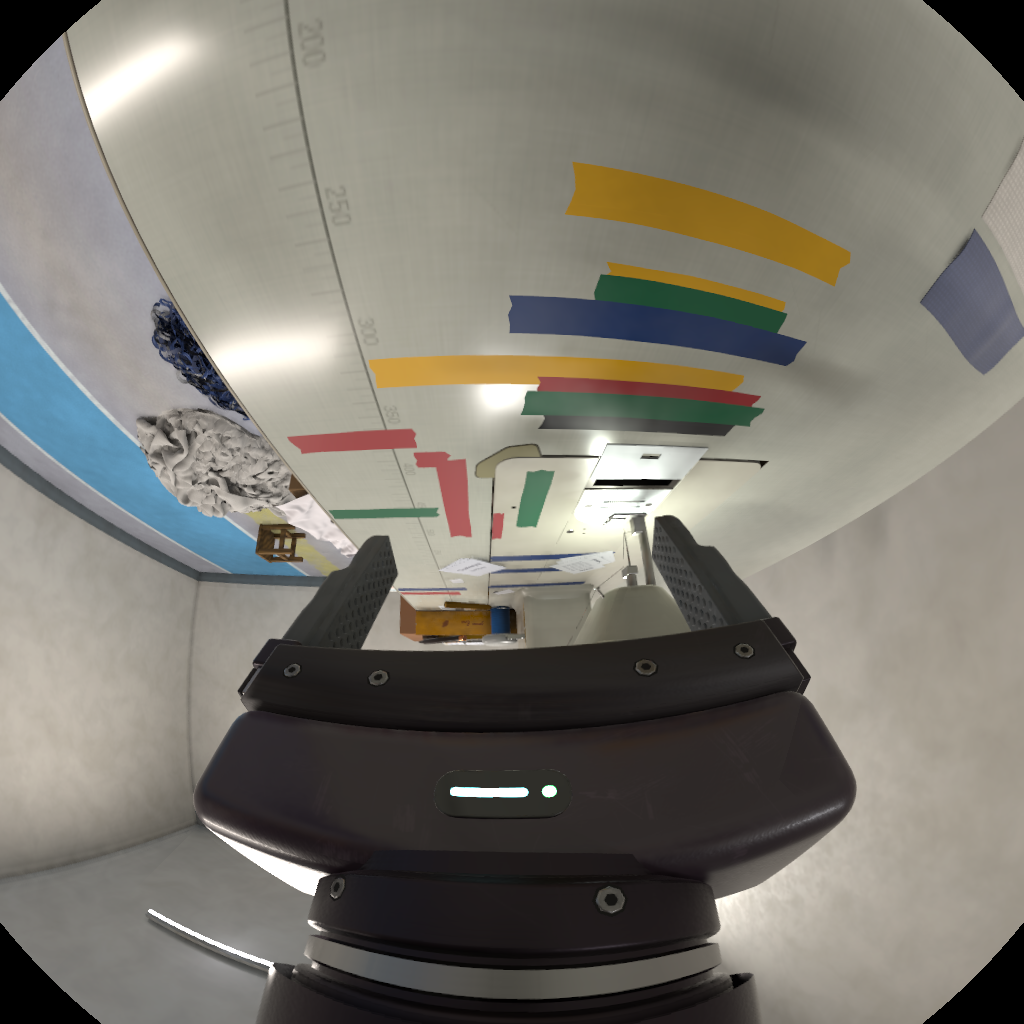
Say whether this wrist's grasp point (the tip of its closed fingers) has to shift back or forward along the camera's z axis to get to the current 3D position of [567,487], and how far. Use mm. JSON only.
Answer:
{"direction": "forward", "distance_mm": 81}

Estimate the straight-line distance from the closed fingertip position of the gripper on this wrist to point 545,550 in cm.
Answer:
19.9

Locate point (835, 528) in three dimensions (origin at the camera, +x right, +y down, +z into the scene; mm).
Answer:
(401, 20, 376)

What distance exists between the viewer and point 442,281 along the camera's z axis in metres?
0.11

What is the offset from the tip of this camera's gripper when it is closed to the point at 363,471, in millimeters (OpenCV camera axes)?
(-89, -38, 51)

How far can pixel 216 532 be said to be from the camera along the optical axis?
7.371 ft

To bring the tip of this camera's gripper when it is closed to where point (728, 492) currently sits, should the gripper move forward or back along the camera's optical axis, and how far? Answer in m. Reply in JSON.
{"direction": "forward", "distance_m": 0.099}

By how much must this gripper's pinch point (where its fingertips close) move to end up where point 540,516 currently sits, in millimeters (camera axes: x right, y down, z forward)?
(16, -11, 121)

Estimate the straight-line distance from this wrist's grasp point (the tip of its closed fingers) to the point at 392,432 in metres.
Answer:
0.08

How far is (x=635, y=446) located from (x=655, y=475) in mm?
41

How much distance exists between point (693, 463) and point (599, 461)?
0.06 metres

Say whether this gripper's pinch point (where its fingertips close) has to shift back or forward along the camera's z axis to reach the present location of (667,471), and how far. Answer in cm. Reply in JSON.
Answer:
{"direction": "forward", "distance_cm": 6.6}

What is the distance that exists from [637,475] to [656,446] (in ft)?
0.11

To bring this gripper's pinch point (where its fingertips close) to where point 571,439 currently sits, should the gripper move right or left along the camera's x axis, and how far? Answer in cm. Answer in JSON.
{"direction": "right", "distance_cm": 2.6}

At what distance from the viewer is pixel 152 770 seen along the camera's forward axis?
6.122 ft

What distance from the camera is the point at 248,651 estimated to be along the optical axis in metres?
2.96

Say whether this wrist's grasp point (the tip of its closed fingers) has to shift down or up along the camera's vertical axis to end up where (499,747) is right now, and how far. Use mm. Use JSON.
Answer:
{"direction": "down", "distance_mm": 21}

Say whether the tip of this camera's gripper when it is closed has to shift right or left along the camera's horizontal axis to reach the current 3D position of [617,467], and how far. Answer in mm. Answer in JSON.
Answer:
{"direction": "right", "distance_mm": 57}

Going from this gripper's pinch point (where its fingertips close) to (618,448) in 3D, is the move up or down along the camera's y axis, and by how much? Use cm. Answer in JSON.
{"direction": "up", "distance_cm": 4.9}

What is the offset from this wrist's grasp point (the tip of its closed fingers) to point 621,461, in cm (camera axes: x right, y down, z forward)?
(5.8, -4.3, 5.3)
